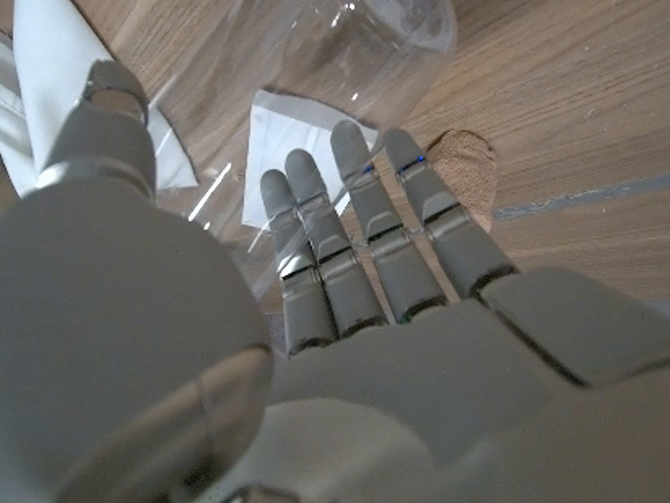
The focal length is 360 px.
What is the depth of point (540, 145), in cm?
30.0
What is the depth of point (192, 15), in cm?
26.5
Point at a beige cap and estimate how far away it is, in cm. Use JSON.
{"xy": [465, 163], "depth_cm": 28.8}
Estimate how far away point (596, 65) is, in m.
0.234
